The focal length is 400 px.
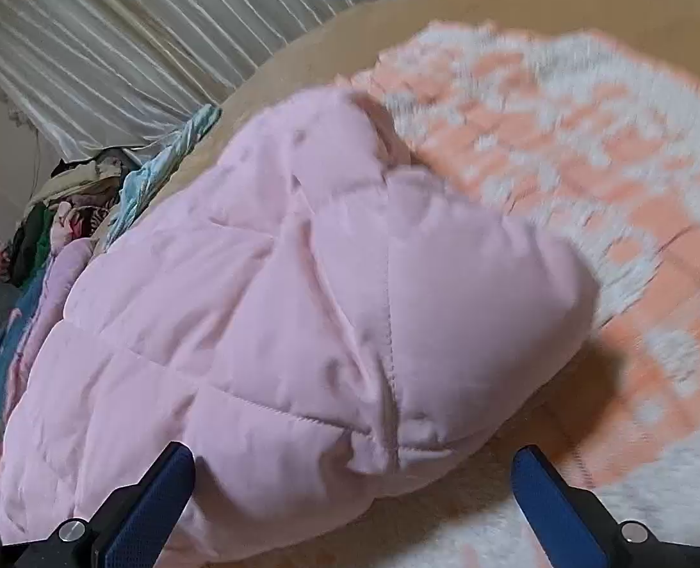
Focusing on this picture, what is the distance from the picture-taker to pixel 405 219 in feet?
0.344

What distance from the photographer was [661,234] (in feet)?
0.406

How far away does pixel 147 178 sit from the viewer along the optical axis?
0.968 meters

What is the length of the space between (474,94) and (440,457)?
274 millimetres

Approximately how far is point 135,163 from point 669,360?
271.0cm

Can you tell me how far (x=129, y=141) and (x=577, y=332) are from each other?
2752mm

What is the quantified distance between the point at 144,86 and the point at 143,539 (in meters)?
2.671

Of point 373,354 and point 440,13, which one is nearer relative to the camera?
point 373,354

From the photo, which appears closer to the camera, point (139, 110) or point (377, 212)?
point (377, 212)

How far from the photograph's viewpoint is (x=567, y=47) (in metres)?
0.243

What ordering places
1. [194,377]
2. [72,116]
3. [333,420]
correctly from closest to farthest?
[333,420] < [194,377] < [72,116]

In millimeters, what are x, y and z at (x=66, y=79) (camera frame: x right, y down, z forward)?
(-1772, -1390, 1768)

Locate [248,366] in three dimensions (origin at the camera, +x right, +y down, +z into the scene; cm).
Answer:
(-2.8, 2.3, 10.5)

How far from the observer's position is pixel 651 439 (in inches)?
3.44

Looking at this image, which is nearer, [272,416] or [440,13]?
[272,416]

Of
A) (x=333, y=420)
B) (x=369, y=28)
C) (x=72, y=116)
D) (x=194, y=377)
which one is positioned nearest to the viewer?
(x=333, y=420)

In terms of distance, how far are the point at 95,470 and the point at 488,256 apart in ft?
0.495

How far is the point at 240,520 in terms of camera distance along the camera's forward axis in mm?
99

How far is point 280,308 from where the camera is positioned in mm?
109

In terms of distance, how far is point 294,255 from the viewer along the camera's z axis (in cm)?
11.9

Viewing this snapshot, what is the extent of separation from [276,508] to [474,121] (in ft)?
0.858

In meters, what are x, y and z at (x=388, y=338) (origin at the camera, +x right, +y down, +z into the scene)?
(0.009, 0.013, 0.093)

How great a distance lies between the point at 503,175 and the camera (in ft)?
0.667
